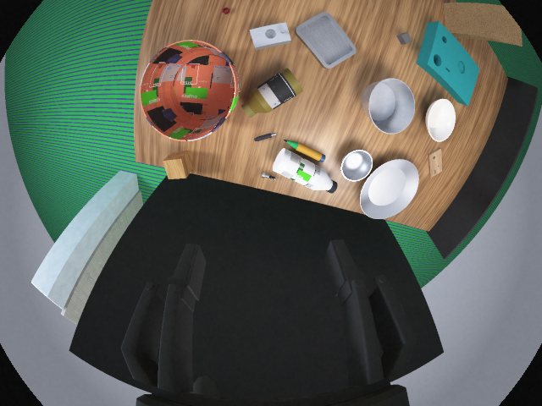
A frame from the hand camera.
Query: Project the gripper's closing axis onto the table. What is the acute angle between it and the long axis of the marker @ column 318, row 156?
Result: 25 deg
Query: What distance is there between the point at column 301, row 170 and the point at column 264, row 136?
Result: 10 centimetres
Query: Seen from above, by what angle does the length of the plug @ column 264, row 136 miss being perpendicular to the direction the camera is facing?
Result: 17 deg
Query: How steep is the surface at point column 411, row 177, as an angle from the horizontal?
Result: 32 deg
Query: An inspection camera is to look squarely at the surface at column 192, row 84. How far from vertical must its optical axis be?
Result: 0 deg
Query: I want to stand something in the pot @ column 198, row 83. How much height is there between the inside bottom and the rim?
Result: 11 centimetres
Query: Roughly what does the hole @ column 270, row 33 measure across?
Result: 2 centimetres
